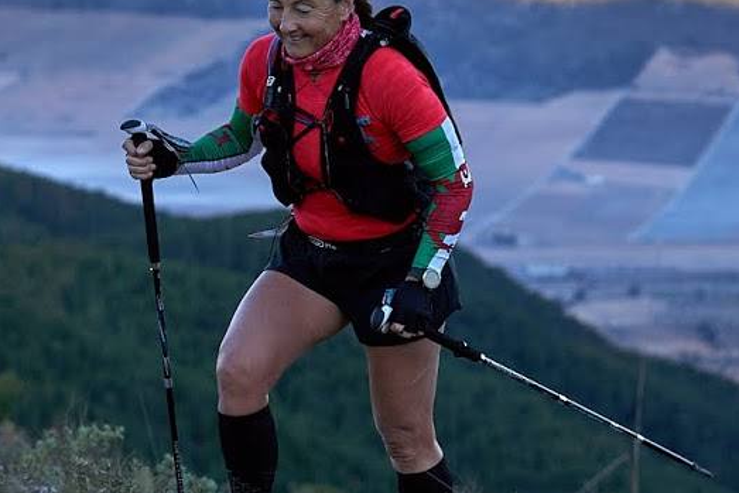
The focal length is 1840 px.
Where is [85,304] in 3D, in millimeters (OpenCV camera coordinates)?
(-6711, 1368, 43421)

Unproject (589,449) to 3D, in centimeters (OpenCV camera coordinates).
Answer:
(429, 396, 3593)

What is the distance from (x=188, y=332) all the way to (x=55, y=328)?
11.2 feet

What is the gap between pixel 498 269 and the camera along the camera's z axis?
69.3m

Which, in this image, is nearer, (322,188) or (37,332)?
(322,188)

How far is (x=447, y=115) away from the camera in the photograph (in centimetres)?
495

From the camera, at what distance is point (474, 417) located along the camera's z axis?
37358 mm

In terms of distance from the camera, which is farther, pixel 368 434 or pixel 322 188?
pixel 368 434

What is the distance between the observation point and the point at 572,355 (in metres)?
51.0

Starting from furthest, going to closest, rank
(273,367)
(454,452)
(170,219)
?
1. (170,219)
2. (454,452)
3. (273,367)

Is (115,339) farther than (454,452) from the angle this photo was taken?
Yes

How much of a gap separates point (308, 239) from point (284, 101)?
41 centimetres

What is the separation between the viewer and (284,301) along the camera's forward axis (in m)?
5.10

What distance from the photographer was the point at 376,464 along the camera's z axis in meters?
31.0

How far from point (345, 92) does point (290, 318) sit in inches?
25.4

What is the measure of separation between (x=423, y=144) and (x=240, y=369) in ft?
2.57

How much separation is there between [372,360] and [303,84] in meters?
0.79

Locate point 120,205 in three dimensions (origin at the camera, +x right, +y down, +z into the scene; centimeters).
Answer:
(-888, -146, 6574)

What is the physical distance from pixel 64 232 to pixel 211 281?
563 inches

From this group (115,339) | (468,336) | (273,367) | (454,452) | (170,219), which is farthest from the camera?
(170,219)

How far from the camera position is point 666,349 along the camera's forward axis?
76.4 m

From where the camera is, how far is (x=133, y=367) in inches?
1436

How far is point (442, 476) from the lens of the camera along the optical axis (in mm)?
5471
